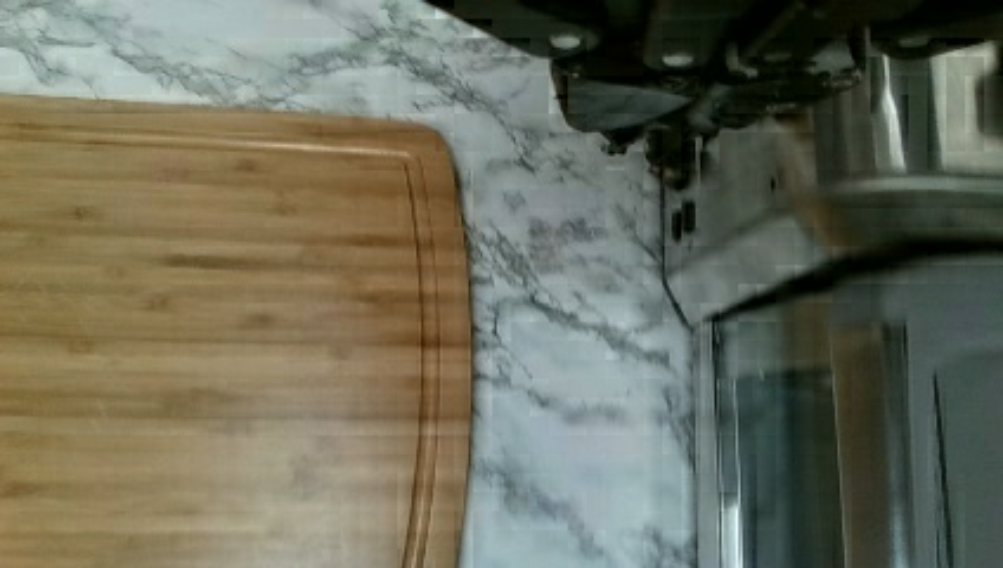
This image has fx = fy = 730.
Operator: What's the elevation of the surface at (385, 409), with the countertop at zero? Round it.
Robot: About 0.02 m.
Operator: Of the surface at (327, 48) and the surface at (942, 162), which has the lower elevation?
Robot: The surface at (327, 48).
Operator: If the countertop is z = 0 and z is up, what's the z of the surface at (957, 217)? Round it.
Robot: About 0.18 m.
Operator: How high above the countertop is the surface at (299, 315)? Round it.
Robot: About 0.02 m.
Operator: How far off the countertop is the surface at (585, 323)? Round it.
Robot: About 0.00 m.
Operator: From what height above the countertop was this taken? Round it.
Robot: About 0.39 m.
